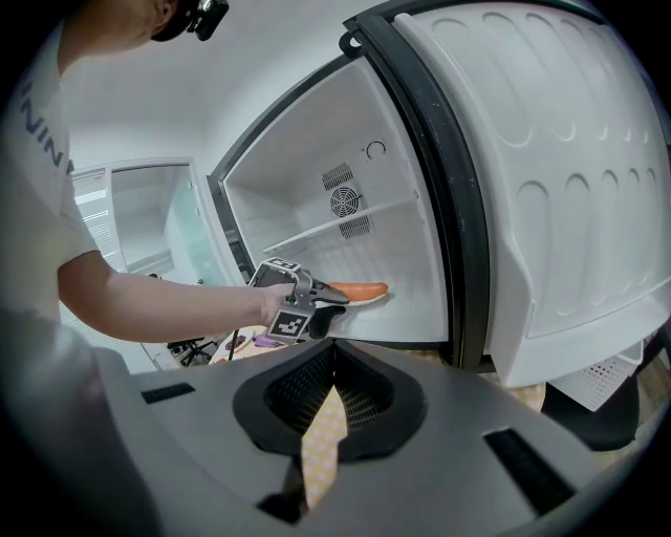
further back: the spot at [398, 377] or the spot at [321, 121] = spot at [321, 121]
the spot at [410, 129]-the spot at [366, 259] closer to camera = spot at [410, 129]
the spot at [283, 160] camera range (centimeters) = 28.6
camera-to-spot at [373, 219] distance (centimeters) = 36.2
